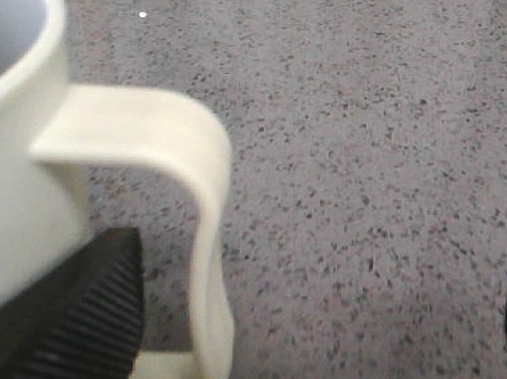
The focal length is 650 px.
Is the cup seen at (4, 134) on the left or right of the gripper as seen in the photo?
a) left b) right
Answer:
a)
